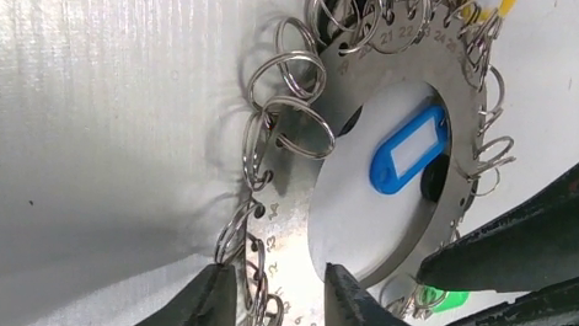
Operator: Suppose the blue-tagged key at (416,143) moved straight down the image without any sideways drift. Would it end up in the left half of the frame?
A) no B) yes
Robot: A
Operator: Which way should the blue-tagged key at (416,143) be pushed to move it toward the middle of the photo, right or left?
A) left B) right
Robot: A
